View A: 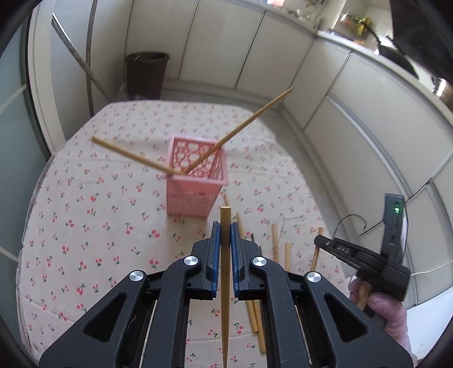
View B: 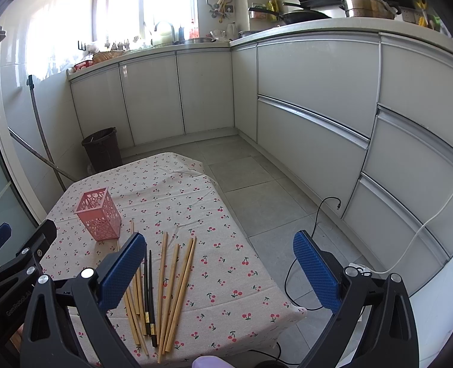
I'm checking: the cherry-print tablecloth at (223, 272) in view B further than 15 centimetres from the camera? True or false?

True

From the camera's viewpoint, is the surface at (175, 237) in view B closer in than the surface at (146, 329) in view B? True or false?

False

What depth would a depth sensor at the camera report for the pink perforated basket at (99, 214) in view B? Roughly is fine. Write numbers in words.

Thirty-one centimetres

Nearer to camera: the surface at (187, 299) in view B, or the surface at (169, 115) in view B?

The surface at (187, 299) in view B

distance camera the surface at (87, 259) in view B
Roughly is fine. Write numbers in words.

Thirty centimetres

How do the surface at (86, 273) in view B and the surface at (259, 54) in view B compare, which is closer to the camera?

The surface at (86, 273) in view B

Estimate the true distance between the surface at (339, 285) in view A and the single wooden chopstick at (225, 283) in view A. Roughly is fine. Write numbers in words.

Thirty centimetres

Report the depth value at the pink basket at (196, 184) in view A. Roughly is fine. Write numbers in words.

Twenty centimetres

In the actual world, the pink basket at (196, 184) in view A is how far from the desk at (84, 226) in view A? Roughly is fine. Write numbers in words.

Twenty centimetres

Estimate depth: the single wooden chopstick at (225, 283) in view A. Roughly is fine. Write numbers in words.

Eleven centimetres

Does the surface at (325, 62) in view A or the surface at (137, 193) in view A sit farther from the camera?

The surface at (325, 62) in view A

